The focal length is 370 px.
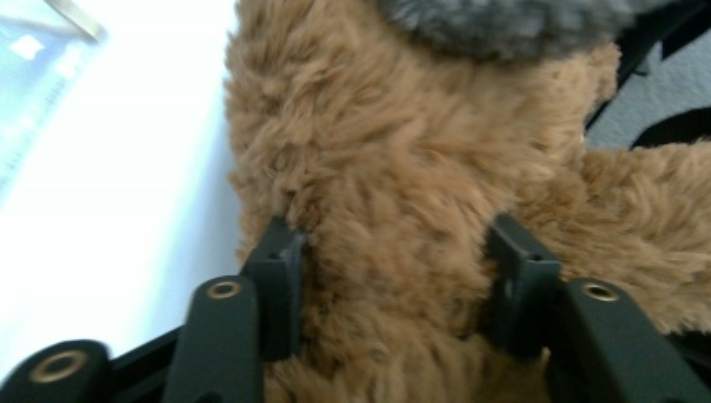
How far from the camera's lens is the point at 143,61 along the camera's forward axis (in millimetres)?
216

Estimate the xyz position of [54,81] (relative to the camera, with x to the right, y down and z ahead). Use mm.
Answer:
(-171, -68, 205)

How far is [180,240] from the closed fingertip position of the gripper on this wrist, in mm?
121

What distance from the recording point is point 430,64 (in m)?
0.094

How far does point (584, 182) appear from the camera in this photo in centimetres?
11.6

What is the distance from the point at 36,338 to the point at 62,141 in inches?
3.92

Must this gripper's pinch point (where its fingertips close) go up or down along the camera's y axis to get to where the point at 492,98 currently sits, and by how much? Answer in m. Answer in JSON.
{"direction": "up", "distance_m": 0.035}

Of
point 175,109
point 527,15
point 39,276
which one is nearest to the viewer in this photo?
point 527,15

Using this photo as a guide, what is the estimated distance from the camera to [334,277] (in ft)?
0.298

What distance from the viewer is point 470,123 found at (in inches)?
3.72

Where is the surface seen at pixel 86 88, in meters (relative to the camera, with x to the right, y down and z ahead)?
(-0.154, -0.065, 0.206)

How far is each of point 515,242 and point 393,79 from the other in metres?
0.049

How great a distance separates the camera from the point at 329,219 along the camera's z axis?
9.1 cm

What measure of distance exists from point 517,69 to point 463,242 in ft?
0.160

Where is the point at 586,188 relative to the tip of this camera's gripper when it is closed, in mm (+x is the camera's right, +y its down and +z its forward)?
(64, -12, 1)

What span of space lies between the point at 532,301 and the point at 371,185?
0.143ft

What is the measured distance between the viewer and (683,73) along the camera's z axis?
1166mm

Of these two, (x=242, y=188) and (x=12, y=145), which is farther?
(x=12, y=145)

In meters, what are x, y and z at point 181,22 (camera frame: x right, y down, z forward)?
(-0.111, -0.114, 0.230)

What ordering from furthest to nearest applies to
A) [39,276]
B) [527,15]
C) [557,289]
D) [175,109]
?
[175,109] > [39,276] > [527,15] > [557,289]

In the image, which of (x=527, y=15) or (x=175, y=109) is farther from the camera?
(x=175, y=109)

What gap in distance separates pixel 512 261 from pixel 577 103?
2.63 inches

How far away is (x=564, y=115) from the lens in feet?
0.356

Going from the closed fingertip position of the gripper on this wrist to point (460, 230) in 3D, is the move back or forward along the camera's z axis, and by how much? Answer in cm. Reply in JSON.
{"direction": "back", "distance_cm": 2.5}

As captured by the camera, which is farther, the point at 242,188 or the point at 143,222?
the point at 143,222

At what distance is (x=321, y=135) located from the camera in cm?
9.2
